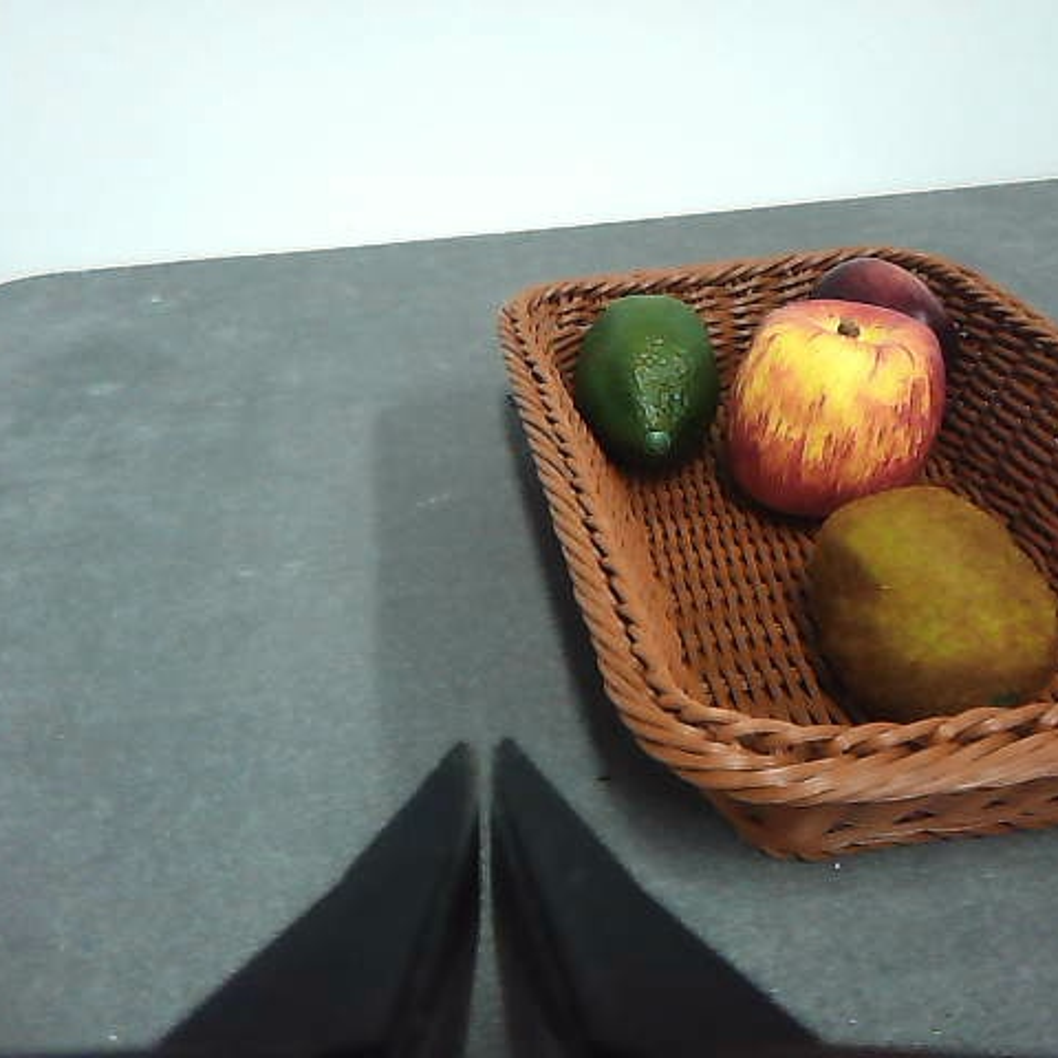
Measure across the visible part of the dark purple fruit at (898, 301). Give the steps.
Real size ~ 4.9 cm
Endpoints: (831, 270), (947, 324)
Size in pixels = sqrt((947 - 831)**2 + (324 - 270)**2) = 128 px
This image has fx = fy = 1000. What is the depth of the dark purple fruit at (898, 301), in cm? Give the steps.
Distance = focal length * real size / size in pixels = 1000 * 4.9 / 128 = 38.3 cm
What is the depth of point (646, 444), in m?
0.36
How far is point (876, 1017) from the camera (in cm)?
21.5
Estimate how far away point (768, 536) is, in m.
0.35
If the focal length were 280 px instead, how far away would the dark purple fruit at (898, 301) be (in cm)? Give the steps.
Distance = focal length * real size / size in pixels = 280 * 4.9 / 128 = 10.7 cm
